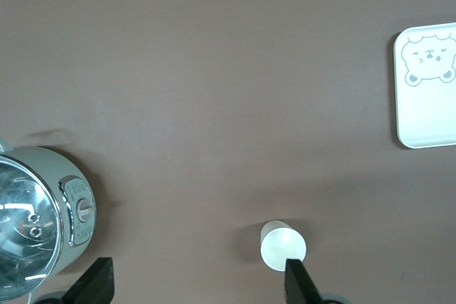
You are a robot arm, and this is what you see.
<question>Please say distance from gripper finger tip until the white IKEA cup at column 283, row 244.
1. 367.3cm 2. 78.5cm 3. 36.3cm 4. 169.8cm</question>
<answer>3</answer>
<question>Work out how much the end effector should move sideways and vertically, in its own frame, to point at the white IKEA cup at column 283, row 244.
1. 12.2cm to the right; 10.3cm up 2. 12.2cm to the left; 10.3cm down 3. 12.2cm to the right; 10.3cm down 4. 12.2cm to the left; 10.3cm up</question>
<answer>3</answer>
